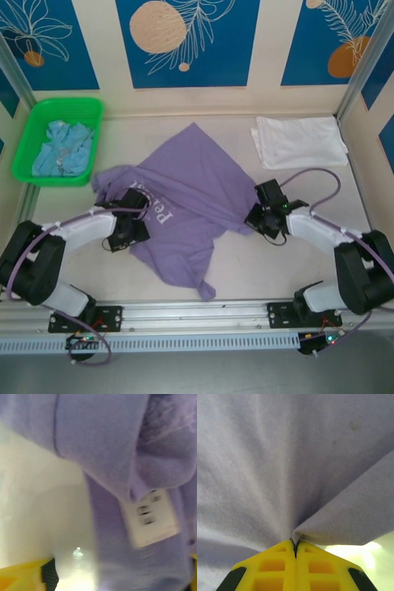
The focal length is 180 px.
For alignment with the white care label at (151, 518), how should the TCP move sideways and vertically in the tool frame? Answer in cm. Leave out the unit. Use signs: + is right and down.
(1.4, -2.9)
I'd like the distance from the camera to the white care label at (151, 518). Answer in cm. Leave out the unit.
7.7
